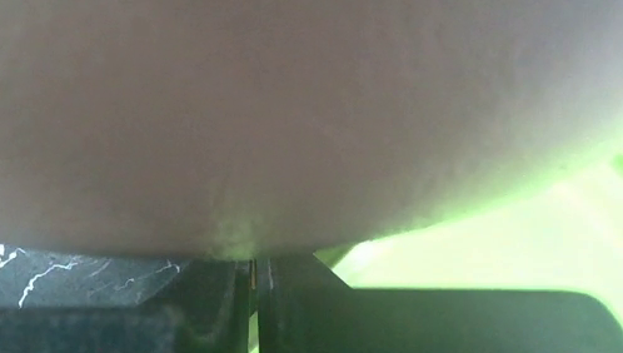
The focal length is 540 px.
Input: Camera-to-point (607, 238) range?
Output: Approx. 28.9 cm
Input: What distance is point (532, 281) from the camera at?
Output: Approx. 28.4 cm
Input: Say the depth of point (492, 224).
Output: Approx. 27.5 cm
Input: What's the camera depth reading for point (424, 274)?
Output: Approx. 26.9 cm
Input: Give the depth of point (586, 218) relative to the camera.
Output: Approx. 28.5 cm
